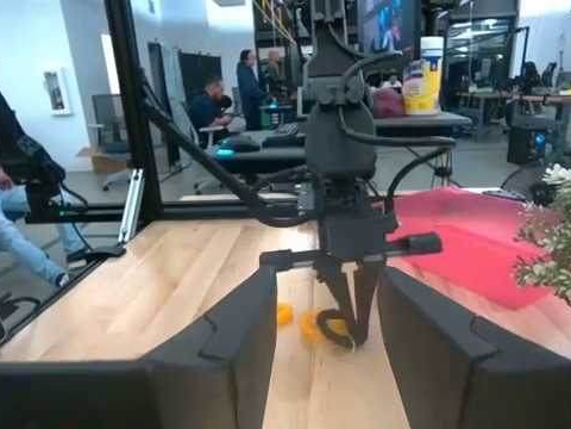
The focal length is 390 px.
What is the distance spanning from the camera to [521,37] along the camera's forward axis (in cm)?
463.0

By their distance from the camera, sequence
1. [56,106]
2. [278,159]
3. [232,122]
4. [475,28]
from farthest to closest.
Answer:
[475,28] → [56,106] → [232,122] → [278,159]

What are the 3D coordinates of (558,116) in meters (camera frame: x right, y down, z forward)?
(3.142, -1.129, 4.343)

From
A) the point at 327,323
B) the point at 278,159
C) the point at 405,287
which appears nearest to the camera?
the point at 405,287

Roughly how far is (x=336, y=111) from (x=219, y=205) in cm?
52.8

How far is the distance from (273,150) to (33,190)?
0.610 m

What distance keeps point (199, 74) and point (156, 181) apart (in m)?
4.250

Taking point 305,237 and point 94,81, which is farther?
point 94,81

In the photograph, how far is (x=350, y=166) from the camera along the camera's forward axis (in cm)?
32.7

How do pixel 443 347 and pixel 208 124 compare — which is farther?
pixel 208 124

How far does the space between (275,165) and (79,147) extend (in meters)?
4.256

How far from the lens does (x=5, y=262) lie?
274.9 centimetres

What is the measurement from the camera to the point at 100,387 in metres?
0.035

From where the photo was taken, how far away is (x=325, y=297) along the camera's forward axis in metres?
0.472

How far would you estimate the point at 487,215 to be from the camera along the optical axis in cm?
63.1

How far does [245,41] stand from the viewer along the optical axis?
453.4 cm

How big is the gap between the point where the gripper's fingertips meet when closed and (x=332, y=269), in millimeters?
277

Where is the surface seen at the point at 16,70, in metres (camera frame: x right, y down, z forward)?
(-2.943, -1.567, 4.265)

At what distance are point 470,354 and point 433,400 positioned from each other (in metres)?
0.018

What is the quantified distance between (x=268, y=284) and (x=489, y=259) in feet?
1.376

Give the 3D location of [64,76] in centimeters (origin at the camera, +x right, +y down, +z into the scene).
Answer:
(-245.8, -153.2, 434.3)

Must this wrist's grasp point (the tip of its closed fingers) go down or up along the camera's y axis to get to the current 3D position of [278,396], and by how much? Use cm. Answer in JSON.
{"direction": "down", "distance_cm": 13.0}

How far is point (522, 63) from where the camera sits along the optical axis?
468.5cm

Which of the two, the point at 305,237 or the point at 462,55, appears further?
the point at 462,55

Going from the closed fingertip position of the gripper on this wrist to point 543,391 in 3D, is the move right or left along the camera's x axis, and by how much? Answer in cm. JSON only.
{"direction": "right", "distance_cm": 1.8}

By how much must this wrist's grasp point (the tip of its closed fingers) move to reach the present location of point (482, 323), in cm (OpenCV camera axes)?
(2.4, 0.1, -3.8)

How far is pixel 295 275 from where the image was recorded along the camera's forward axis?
1.747 ft
